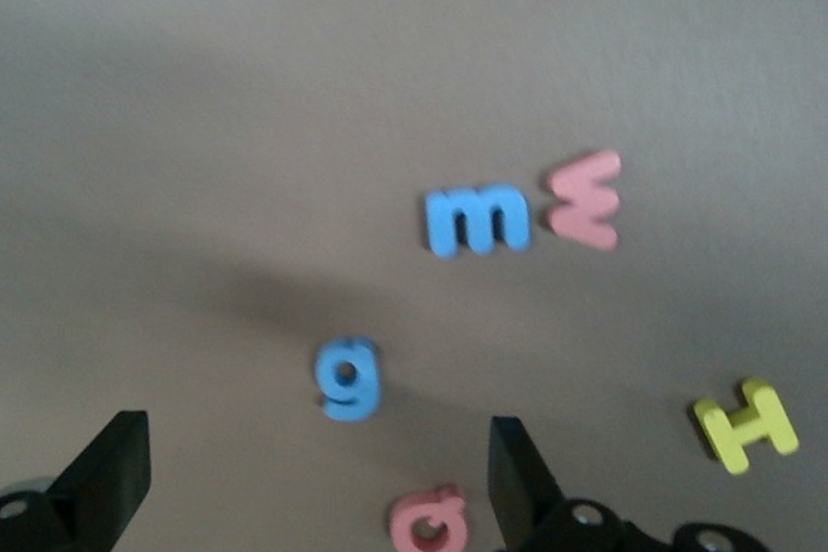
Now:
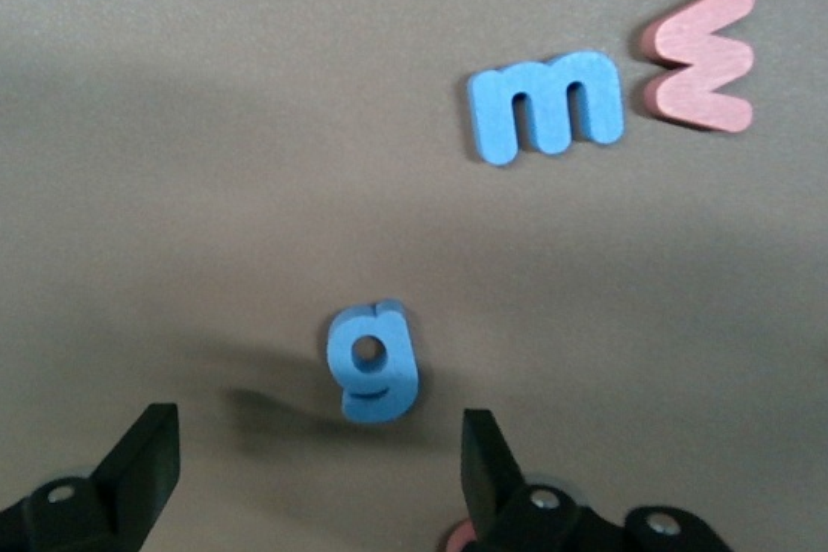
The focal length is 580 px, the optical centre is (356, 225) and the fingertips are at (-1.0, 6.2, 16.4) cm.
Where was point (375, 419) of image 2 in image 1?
[345, 418]
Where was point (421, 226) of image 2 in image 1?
[388, 291]
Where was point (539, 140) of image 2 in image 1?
[471, 245]
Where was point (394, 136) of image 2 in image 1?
[371, 227]
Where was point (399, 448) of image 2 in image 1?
[360, 439]
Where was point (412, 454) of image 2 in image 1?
[370, 443]
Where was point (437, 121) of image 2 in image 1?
[401, 220]
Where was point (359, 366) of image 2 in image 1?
[338, 381]
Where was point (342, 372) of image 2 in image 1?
[325, 383]
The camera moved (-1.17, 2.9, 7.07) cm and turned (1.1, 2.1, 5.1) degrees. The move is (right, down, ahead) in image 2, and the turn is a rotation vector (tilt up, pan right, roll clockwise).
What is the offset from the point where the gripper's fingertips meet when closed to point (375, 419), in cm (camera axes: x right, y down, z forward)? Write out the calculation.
In image 1: (345, 418)
Lens distortion: small
With the camera's turn undone = (345, 418) rotated by (-1.1, -2.1, -5.1) degrees = (341, 432)
Disparity in x = 341 - 375 = -34 px
Pixels from centre = 341 - 356 = -15 px
Depth = (focal length * move right - pixels from centre * move ahead) / disparity = (580 * (-1.17) - (-15) * 7.07) / (-34) = (-678.6 - (-106.05)) / (-34) = -572.55 / (-34) = 16.8 cm
Right of the camera = (x - centre x) * depth / focal length = (375 - 356) * 16.8 / 580 = 0.6 cm
Down from the camera = (y - centre y) * depth / focal length = (419 - 225) * 16.8 / 580 = 5.6 cm
From the fingertips = (right, down, depth) - fingertips = (0.6, 5.6, 16.8) - (-1.0, 6.2, 16.4) = (1.6, -0.6, 0.4) cm
Between the fingers? maybe
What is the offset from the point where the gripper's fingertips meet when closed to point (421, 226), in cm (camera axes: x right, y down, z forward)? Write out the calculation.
In image 1: (388, 291)
Lens distortion: small
With the camera's turn undone = (388, 291) rotated by (-1.1, -2.1, -5.1) degrees = (373, 300)
Disparity in y = 300 - 226 = 74 px
Pixels from centre = 300 - 225 = 75 px
Depth = (focal length * move down - pixels from centre * move ahead) / disparity = (580 * 2.9 - 75 * 7.07) / 74 = (1682 - 530.25) / 74 = 1151.75 / 74 = 15.6 cm
Right of the camera = (x - centre x) * depth / focal length = (421 - 356) * 15.6 / 580 = 1.7 cm
Down from the camera = (y - centre y) * depth / focal length = (226 - 225) * 15.6 / 580 = 0.0 cm
From the fingertips = (right, down, depth) - fingertips = (1.7, 0.0, 15.6) - (-1.0, 6.2, 16.4) = (2.7, -6.2, -0.8) cm
Between the fingers? no
